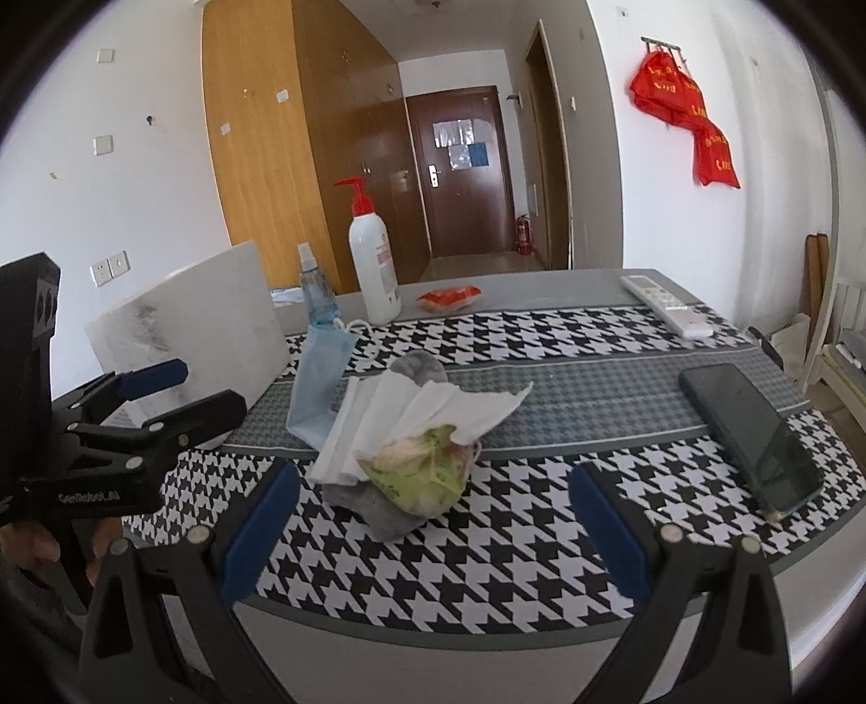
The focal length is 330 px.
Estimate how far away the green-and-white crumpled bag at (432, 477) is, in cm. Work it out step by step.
Actual span ≈ 4.2 cm
Edges: (409, 437), (449, 506)
Apparent span = sqrt((449 - 409)^2 + (506 - 437)^2) = 80 px
Distance = focal length * actual span / apparent span = 330 * 4.2 / 80 = 17.3 cm
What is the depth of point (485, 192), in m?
3.373
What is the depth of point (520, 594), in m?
0.134
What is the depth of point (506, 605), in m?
0.130
